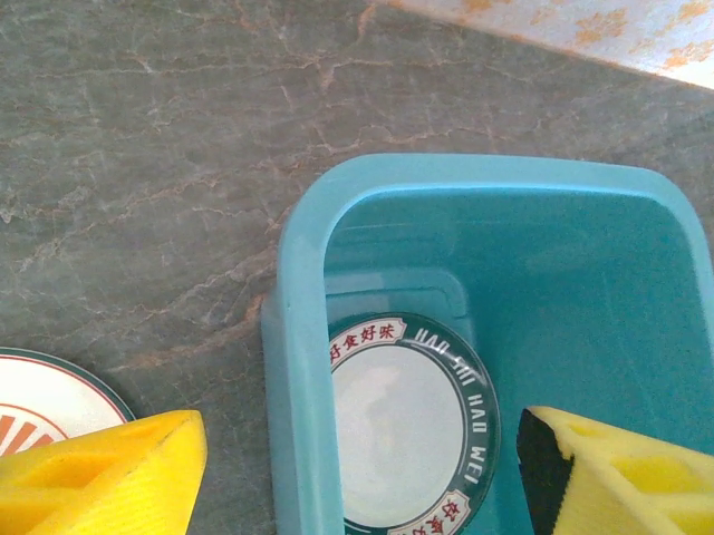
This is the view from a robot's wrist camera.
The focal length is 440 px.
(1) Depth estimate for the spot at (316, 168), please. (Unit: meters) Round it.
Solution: It's 0.35 m away.
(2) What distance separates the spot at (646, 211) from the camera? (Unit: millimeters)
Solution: The depth is 227 mm.
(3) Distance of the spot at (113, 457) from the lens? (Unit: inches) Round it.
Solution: About 3 in.
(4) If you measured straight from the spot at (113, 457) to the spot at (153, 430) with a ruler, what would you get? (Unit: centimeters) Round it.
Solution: I'd say 1 cm.
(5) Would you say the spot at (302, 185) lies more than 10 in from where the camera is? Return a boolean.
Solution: true
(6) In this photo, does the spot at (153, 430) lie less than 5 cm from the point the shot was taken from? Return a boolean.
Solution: false
